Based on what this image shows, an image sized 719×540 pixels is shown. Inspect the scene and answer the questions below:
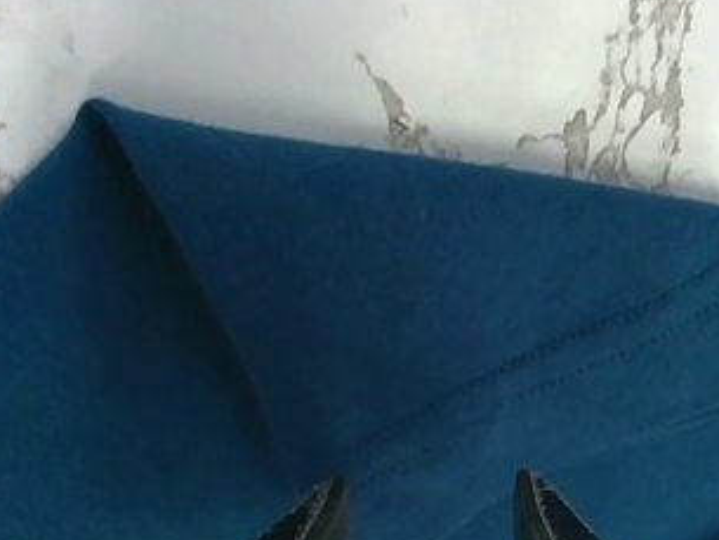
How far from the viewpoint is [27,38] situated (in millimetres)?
125

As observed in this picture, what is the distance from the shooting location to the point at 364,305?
0.146 meters

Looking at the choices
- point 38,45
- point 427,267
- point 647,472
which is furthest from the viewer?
point 647,472

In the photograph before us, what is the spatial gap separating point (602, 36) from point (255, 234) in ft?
0.203

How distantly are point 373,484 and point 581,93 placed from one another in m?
0.073

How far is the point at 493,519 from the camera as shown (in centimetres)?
16.9

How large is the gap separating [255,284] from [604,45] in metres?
0.066

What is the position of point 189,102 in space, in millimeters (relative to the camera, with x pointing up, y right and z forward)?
(22, -23, 133)

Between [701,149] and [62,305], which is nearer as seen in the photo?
[62,305]

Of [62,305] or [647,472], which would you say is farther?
[647,472]

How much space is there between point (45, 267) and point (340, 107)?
0.155 feet

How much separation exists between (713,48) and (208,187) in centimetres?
8.5

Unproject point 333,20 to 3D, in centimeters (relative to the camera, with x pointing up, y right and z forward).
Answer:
(3.4, -0.3, 13.5)

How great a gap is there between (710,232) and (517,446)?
0.051 meters

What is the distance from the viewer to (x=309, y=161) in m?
0.137

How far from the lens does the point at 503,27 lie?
5.58 inches

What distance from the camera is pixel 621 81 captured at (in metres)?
0.150

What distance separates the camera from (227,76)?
133 mm

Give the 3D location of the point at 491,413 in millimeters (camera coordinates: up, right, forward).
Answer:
(-25, 23, 159)

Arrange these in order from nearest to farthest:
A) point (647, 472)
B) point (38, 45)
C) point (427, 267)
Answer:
point (38, 45) → point (427, 267) → point (647, 472)

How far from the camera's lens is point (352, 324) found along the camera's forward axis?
147 mm

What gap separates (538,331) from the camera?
15.6cm
